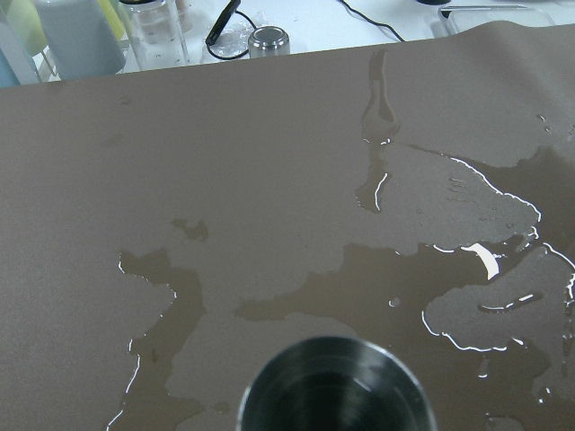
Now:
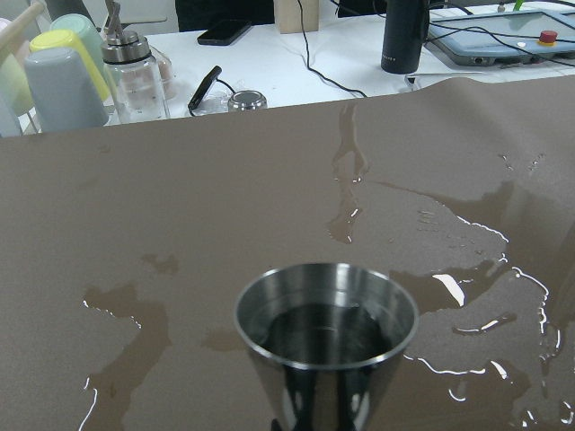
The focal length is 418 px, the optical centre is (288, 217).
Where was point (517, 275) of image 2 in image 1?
[547, 251]
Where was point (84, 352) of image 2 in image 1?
[124, 318]
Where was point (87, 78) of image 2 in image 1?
[102, 18]
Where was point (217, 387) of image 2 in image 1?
[252, 356]
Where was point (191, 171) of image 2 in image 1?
[216, 128]
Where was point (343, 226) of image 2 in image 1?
[372, 194]
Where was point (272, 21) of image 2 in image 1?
out of view
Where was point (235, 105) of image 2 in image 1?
[256, 44]
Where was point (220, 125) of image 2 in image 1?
[243, 73]
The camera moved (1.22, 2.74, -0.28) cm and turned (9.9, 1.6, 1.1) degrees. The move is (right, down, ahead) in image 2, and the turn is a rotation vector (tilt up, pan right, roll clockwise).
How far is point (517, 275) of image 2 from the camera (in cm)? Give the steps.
Match in image 1: (547, 251)
Lens distortion: small
Corrected for the turn = (547, 251) rotated by (-9.9, -1.6, -1.1) degrees = (539, 319)
Parallax in y = 319 - 275 = 44 px
Pixels from centre = 319 - 217 = 102 px
Depth = (focal length · move down - pixels from centre · move ahead) / parallax = (418 · 2.74 - 102 · (-0.28)) / 44 = (1145.32 - (-28.56)) / 44 = 1173.88 / 44 = 26.7 cm
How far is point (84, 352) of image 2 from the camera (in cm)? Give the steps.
Match in image 1: (124, 318)
Lens distortion: small
Corrected for the turn = (124, 318) rotated by (-9.9, -1.6, -1.1) degrees = (103, 404)
Parallax in y = 404 - 352 = 52 px
Pixels from centre = 404 - 217 = 187 px
Depth = (focal length · move down - pixels from centre · move ahead) / parallax = (418 · 2.74 - 187 · (-0.28)) / 52 = (1145.32 - (-52.36)) / 52 = 1197.68 / 52 = 23.0 cm
